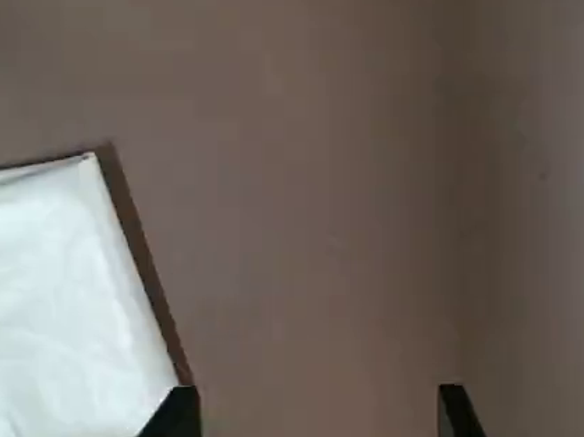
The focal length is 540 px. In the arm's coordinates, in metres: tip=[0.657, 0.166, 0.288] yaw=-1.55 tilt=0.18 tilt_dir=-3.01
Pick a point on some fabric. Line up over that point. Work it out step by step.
Fabric: at (36, 354)
Going straight down, the gripper lands at: (336, 174)
Error right in the image ~ -0.262 m
Error up in the image ~ -0.157 m
Image right, in the arm's axes = (cos(yaw), sin(yaw)) = (cos(-1.55), sin(-1.55)) = (0.021, -1.000)
Image up, in the arm's axes = (-sin(yaw), cos(yaw)) = (1.000, 0.021)
Move = error right * image right + error up * image up = -0.262 * (0.021, -1.000) + (-0.157) * (1.000, 0.021) = (-0.163, 0.259) m
Goal = tip + move = (0.657, 0.166) + (-0.163, 0.259) = (0.494, 0.425) m
Distance to move = sqrt((-0.163)**2 + 0.259**2) = 0.306 m
Already lined up (within 0.02 m)? 0.306 >= 0.02, so no
